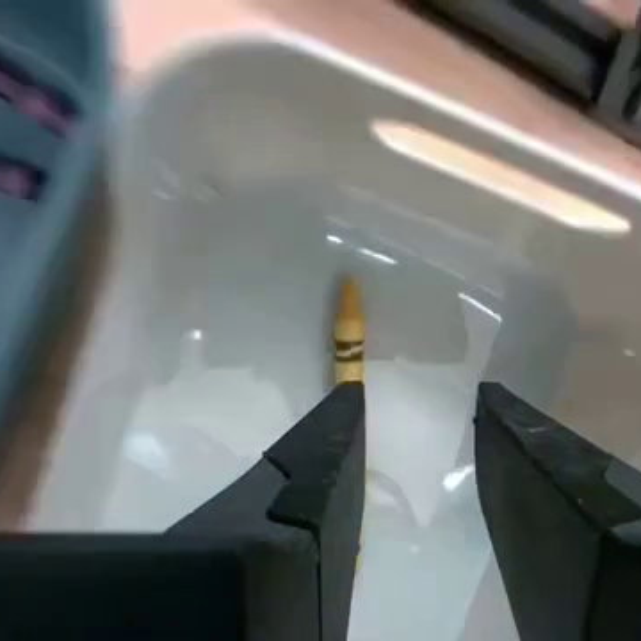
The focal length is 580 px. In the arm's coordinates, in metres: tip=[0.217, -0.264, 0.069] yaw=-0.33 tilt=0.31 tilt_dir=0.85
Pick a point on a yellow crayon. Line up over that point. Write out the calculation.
Yellow crayon: pixel (346, 333)
Where the gripper would land: (384, 359)
Error right in the picture ≈ -0.012 m
Error up in the picture ≈ 0.008 m
Picture right, in the arm's axes = (cos(yaw), sin(yaw)) = (cos(-0.33), sin(-0.33)) = (0.946, -0.324)
Picture up, in the arm's axes = (-sin(yaw), cos(yaw)) = (0.324, 0.946)
Move = error right × picture right + error up × picture up = -0.012 × (0.946, -0.324) + 0.008 × (0.324, 0.946) = (-0.009, 0.011) m
Target = tip + move = (0.217, -0.264) + (-0.009, 0.011) = (0.208, -0.253) m
Length of the move = √((-0.009)² + 0.011²) = 0.014 m
Lined up before the move (within 0.02 m)? 0.014 < 0.02, so yes
